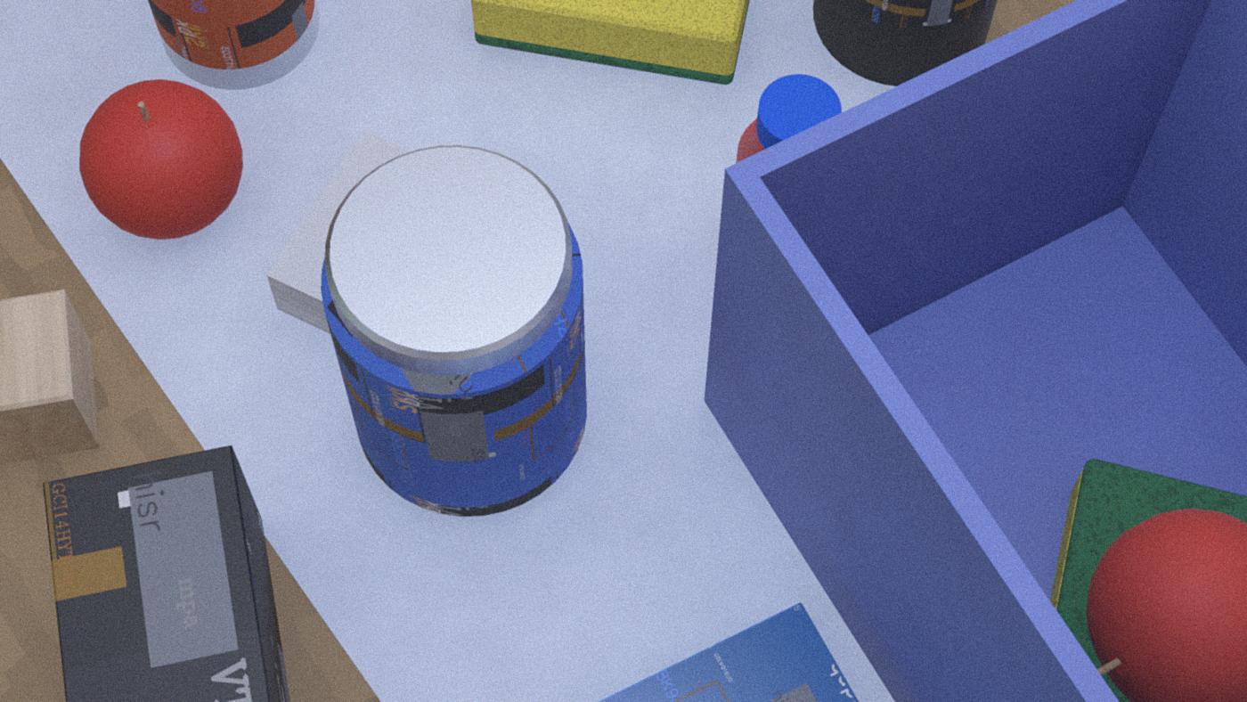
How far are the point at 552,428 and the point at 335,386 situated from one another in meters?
0.110

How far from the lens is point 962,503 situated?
0.593 m

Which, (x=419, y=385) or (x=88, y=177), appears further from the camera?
(x=88, y=177)

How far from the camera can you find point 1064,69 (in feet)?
2.276

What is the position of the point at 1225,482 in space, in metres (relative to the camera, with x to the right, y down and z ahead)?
(0.229, 0.050, 0.778)

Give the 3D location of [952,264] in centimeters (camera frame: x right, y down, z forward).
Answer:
(12.7, -3.3, 78.9)

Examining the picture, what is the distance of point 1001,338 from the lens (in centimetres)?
80.5

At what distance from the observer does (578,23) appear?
0.843 meters

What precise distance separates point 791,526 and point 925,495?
0.156 m

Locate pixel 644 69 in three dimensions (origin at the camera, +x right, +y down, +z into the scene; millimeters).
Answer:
(9, -118, 863)

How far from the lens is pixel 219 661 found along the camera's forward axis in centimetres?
67.5

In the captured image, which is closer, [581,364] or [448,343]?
[448,343]

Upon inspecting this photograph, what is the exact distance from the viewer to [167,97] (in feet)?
2.594

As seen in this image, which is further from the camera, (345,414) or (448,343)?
(345,414)

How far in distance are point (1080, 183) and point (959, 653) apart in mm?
223

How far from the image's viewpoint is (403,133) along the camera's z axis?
0.851 meters

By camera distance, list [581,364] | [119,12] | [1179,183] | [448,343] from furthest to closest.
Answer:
[119,12] > [1179,183] > [581,364] > [448,343]

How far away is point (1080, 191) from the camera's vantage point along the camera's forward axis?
0.795 meters

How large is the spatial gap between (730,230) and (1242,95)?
0.196 m

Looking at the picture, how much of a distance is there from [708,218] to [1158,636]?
10.52 inches

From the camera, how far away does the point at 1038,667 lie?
23.20 inches

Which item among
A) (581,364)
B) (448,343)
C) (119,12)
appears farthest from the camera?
(119,12)

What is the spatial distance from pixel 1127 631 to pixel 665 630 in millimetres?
173
